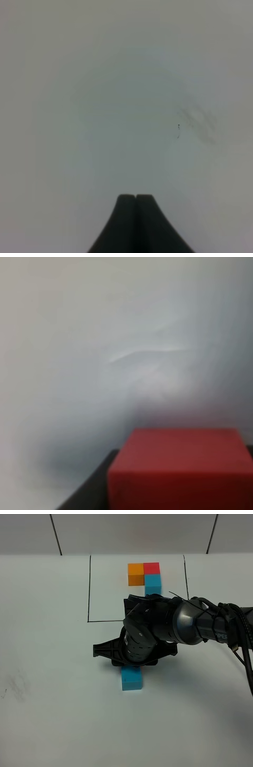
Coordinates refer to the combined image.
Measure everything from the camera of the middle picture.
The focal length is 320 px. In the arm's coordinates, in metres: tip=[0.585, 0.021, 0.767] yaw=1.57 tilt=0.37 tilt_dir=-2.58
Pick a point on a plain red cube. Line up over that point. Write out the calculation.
Plain red cube: pixel (185, 466)
Where the gripper would land: (176, 463)
Gap right in the picture ~ 0.005 m
Gap up in the picture ~ 0.005 m
Picture right, in the arm's axes = (cos(yaw), sin(yaw)) = (cos(1.57), sin(1.57)) = (0.001, 1.000)
Picture up, in the arm's axes = (-sin(yaw), cos(yaw)) = (-1.000, 0.001)
Move = gap right * picture right + gap up * picture up = 0.005 * (0.001, 1.000) + 0.005 * (-1.000, 0.001) = (-0.005, 0.005) m
Target = tip + move = (0.585, 0.021) + (-0.005, 0.005) = (0.580, 0.026) m
Distance to move = sqrt((-0.005)**2 + 0.005**2) = 0.007 m
Lined up before moving (within 0.02 m)? 0.007 < 0.02, so yes
